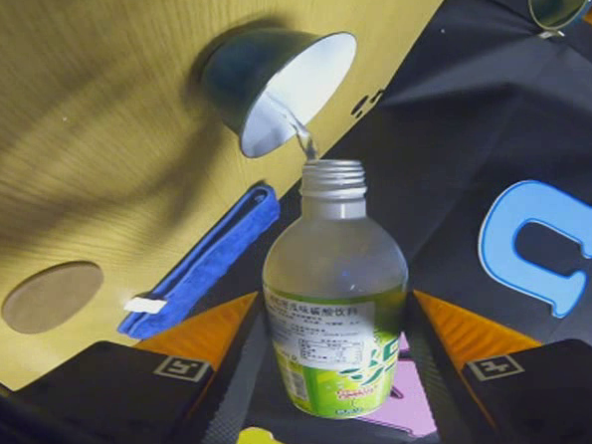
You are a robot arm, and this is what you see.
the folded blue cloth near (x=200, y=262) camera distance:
13.9 inches
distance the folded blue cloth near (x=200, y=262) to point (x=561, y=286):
24.9 inches
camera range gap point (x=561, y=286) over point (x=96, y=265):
8.0 inches
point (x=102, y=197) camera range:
6.1 inches
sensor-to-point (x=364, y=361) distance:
4.6 inches
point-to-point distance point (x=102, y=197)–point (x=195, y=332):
4.4 inches
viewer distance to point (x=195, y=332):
4.3 inches
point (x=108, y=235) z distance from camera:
7.3 inches
